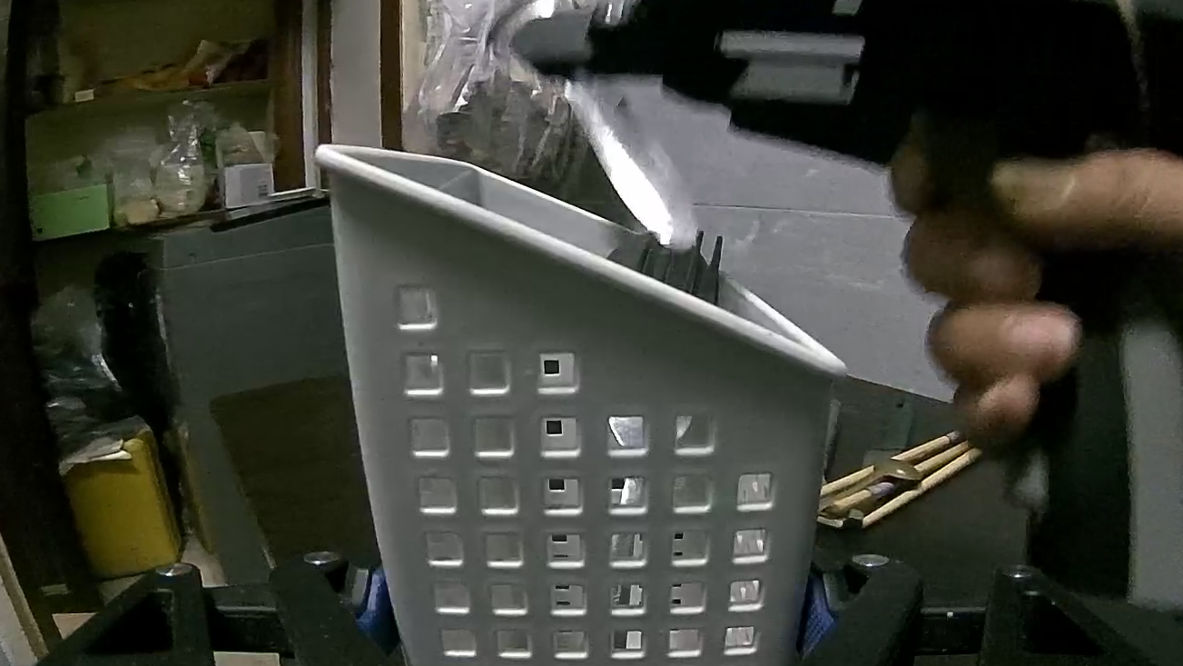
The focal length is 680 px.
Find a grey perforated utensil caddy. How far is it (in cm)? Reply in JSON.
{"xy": [592, 452], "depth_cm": 10.4}
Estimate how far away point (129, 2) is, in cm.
145.7
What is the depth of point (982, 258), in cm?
13.3
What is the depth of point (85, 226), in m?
1.46
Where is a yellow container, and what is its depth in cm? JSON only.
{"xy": [118, 496], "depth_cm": 136.7}
